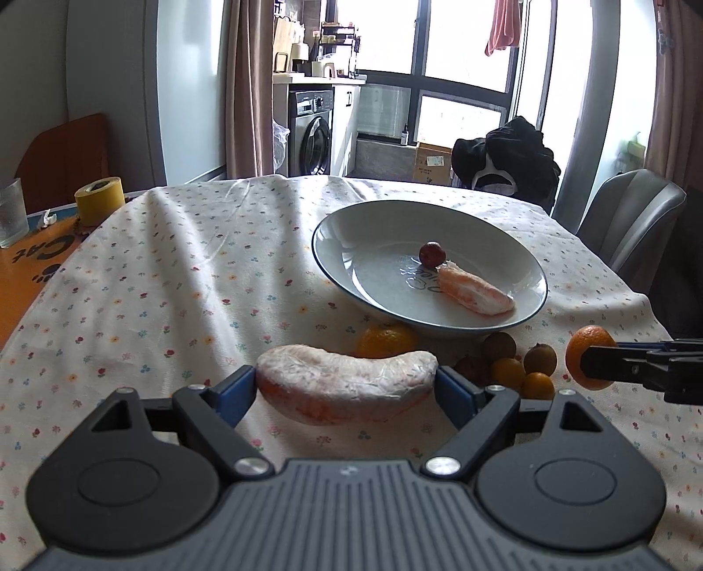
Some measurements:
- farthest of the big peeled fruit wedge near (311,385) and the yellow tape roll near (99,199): yellow tape roll
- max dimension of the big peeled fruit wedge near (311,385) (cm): 7.3
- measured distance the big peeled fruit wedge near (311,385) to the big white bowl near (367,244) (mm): 208
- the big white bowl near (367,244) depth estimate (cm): 31.1
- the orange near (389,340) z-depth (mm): 184
